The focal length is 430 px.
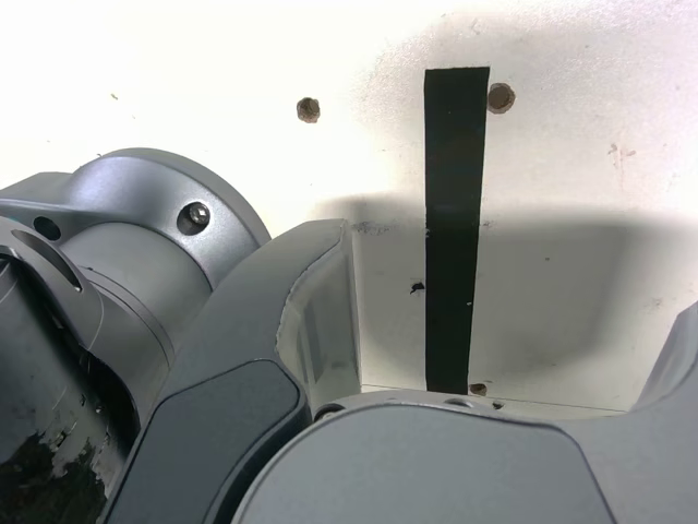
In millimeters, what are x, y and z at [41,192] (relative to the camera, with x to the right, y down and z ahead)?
(-127, -29, 176)

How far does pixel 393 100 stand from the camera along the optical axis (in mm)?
144

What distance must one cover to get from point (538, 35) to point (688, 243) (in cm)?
9.2

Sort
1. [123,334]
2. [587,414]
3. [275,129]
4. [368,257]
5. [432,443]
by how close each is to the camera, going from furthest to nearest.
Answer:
[587,414] > [368,257] > [275,129] > [123,334] > [432,443]

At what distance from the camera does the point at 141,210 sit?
0.542 feet

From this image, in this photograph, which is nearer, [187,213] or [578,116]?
[578,116]

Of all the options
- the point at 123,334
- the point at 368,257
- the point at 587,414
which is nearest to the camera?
the point at 123,334

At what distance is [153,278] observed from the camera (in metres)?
0.154

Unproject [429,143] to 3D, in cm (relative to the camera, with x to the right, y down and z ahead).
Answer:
(2.9, -4.2, 15.0)

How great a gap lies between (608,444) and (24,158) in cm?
23.5

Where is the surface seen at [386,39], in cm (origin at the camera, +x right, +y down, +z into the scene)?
(1.3, -7.1, 13.5)

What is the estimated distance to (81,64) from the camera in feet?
0.525

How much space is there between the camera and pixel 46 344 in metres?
0.106

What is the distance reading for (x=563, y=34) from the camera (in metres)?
0.124

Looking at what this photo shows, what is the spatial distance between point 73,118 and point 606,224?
21.2 cm

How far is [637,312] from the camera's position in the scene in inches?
6.61

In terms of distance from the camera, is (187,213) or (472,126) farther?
(187,213)

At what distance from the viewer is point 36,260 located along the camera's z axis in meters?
0.104

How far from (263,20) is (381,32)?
0.129 ft

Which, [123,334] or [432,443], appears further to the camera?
[123,334]

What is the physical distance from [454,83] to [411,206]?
0.046 meters

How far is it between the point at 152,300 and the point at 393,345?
110 mm

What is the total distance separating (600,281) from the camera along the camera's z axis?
164 mm
